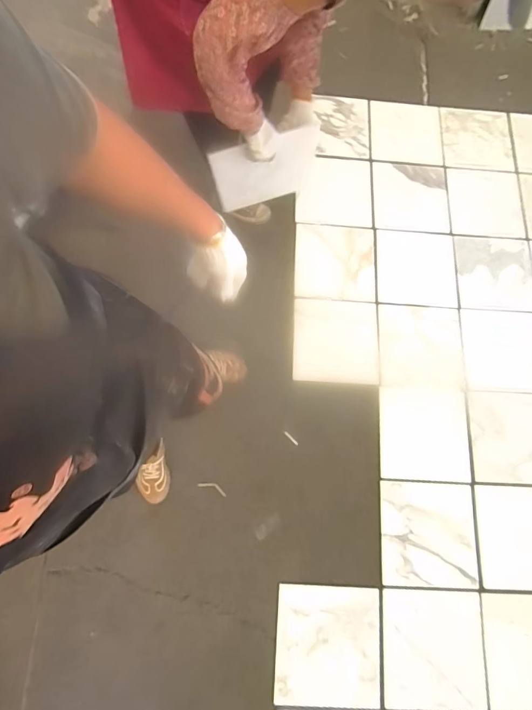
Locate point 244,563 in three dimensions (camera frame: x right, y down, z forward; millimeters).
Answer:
(-66, 650, 1189)

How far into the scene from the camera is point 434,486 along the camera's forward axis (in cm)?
121.7

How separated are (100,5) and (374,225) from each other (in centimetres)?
141.2

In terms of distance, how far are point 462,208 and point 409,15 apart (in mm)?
862

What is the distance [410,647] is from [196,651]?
60.2 cm

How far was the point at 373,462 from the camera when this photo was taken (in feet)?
4.023

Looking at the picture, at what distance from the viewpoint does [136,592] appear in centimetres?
117.2

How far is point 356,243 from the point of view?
4.694 ft

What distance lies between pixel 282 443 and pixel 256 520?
0.257 meters

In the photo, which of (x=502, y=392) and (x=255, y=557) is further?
(x=502, y=392)

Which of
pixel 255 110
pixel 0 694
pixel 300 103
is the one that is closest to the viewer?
pixel 255 110

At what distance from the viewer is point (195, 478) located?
128.6cm

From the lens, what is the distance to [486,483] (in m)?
1.210

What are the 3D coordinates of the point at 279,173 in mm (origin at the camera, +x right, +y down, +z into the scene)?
(40, -531, 1119)

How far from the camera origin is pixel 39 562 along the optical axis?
1.192 m

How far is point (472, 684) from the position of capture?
1043 millimetres

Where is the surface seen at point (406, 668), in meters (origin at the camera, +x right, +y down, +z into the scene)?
(0.391, 0.874, 1.064)

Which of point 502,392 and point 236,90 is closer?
point 236,90

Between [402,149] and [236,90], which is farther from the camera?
[402,149]

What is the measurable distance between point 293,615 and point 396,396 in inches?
29.93

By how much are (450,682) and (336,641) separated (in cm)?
32.1

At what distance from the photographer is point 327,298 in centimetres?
139.8

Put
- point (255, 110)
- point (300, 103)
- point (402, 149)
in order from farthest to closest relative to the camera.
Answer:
point (402, 149) → point (300, 103) → point (255, 110)
